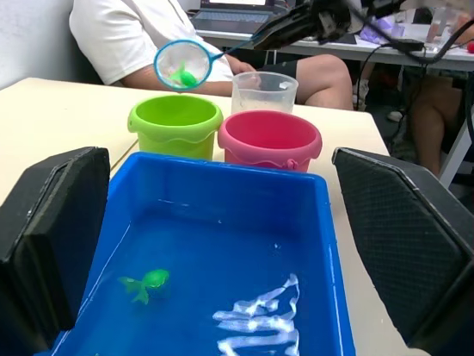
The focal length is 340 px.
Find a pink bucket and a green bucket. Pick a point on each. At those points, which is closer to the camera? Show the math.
Pink bucket: pixel (256, 137), depth ≈ 41.8 cm
Green bucket: pixel (176, 135), depth ≈ 36.7 cm
Depths: 36.7 < 41.8
Closer: green bucket
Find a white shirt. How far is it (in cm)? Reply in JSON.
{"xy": [126, 15], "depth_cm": 82.9}
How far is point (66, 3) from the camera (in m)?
0.877
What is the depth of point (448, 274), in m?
0.057
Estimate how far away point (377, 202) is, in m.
0.077
